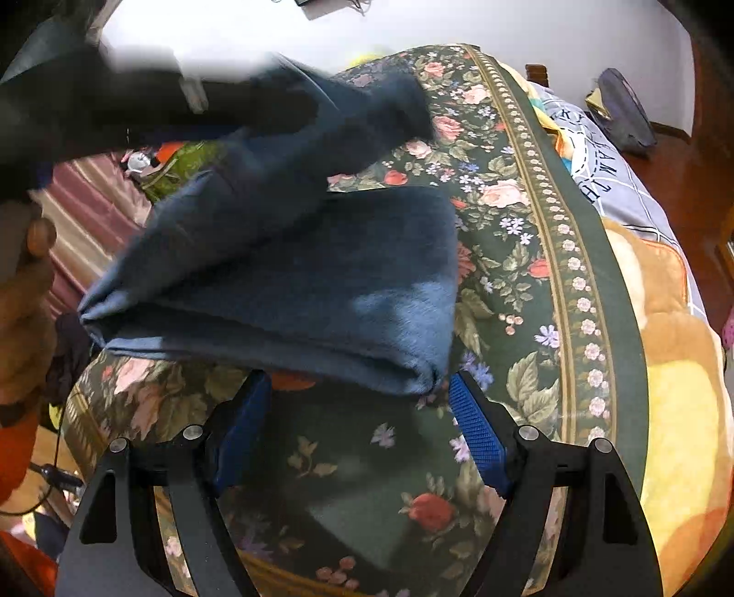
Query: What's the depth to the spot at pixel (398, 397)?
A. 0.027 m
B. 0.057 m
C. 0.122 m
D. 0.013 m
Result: C
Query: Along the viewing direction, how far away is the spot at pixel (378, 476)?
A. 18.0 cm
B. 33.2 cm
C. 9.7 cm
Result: C
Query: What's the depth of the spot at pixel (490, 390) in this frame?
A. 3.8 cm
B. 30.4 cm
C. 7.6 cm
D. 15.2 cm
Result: D
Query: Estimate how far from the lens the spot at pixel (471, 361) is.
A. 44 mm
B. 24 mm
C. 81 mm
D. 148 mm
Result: D
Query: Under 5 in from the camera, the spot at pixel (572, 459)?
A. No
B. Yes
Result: B
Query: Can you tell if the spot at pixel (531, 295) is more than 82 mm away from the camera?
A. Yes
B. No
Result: A
